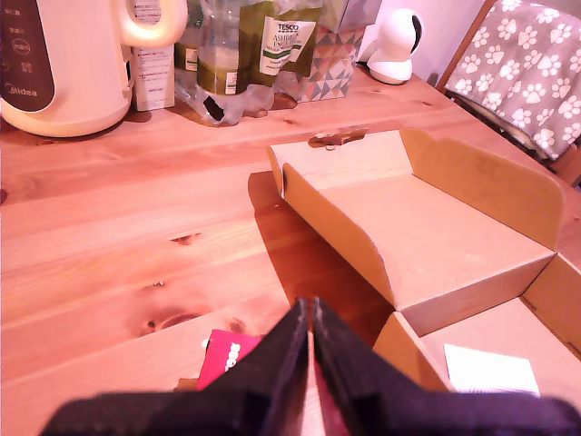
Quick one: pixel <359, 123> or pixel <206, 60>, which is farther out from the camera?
pixel <359, 123>
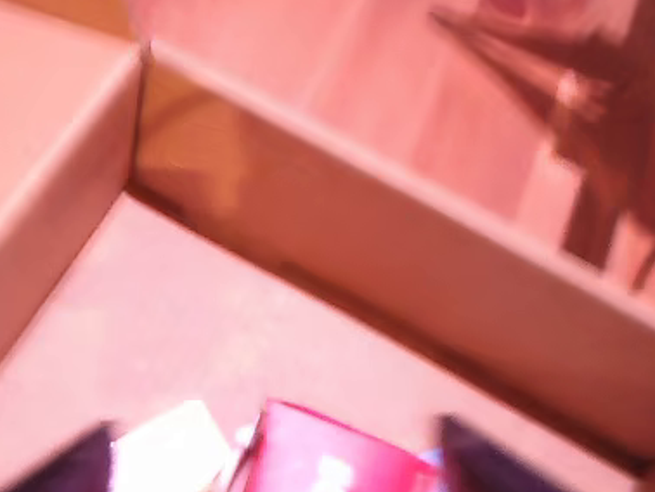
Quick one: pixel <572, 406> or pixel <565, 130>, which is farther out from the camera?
pixel <565, 130>
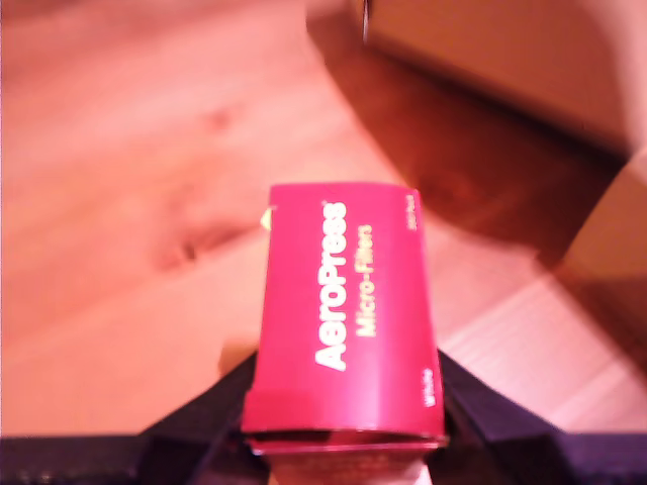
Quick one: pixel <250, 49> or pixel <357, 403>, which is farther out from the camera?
pixel <250, 49>
